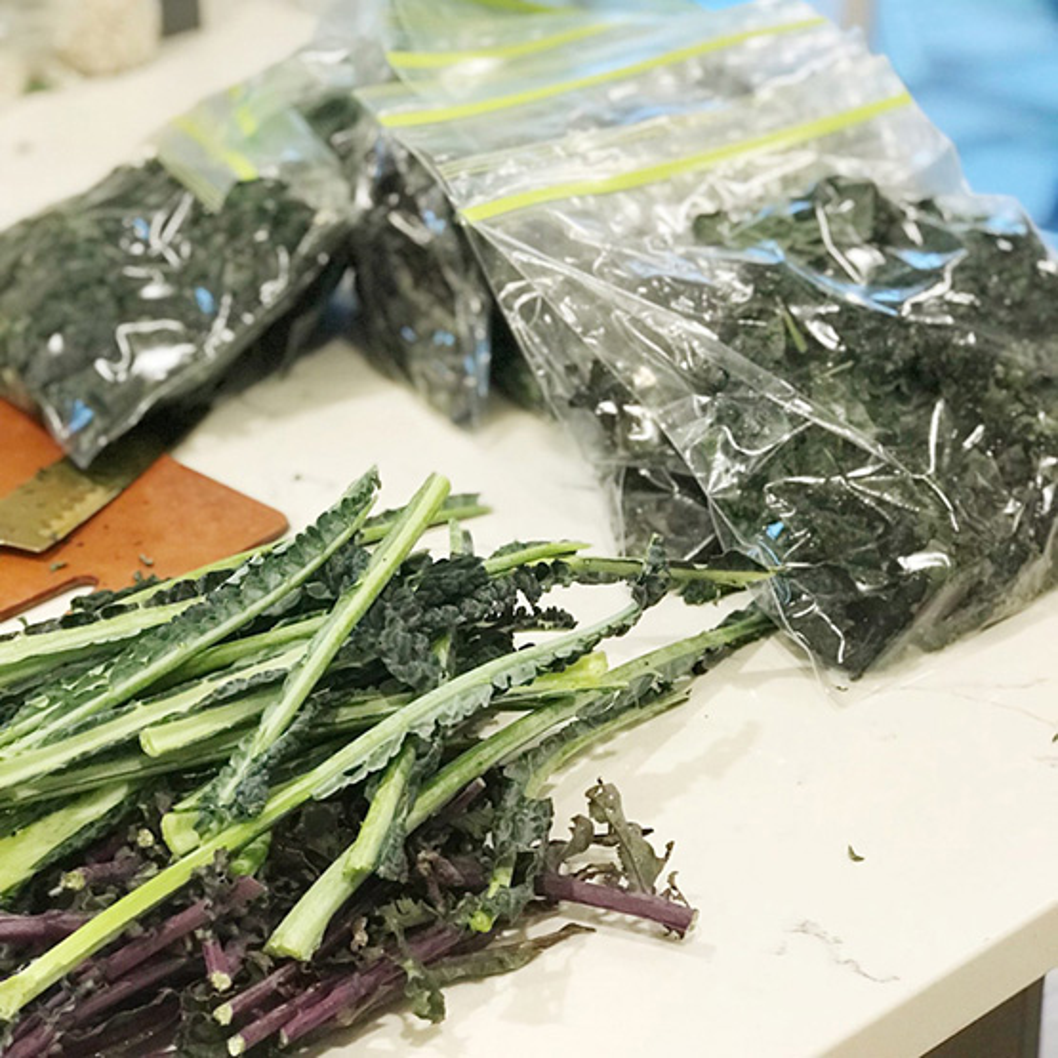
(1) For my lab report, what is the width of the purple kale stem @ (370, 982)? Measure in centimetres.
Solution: I'd estimate 1.1 centimetres.
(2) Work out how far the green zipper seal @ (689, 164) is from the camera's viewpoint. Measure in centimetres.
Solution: Approximately 120.2 centimetres.
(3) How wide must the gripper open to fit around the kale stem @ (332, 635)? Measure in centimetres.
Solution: Around 1.0 centimetres across.
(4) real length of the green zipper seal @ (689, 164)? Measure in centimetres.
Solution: Somewhere around 26.5 centimetres.
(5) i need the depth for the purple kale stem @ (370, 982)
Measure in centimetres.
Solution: I'd estimate 84.0 centimetres.
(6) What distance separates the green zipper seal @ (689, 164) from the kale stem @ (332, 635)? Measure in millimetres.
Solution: It's about 442 millimetres.
